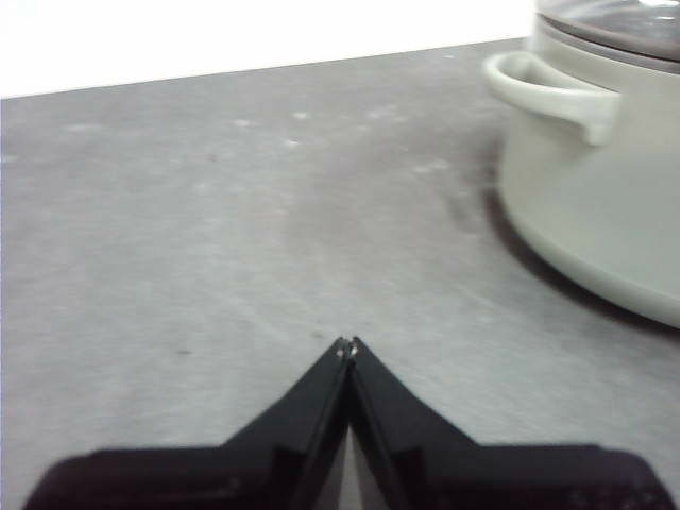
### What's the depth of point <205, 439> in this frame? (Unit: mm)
~223 mm

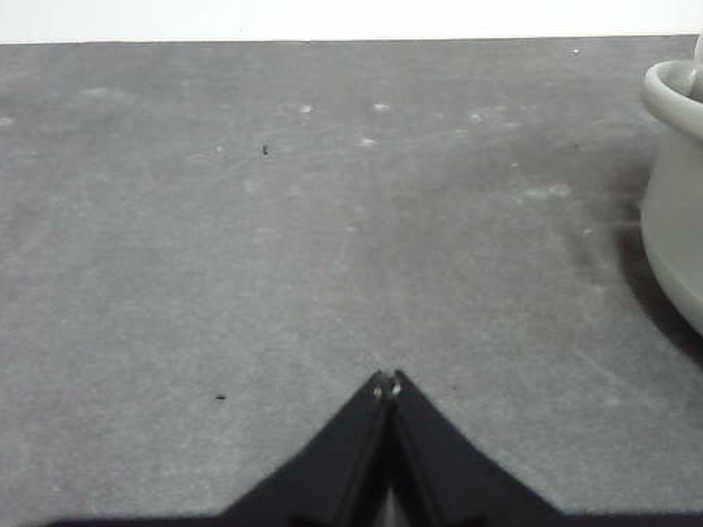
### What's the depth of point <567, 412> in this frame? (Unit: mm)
~265 mm

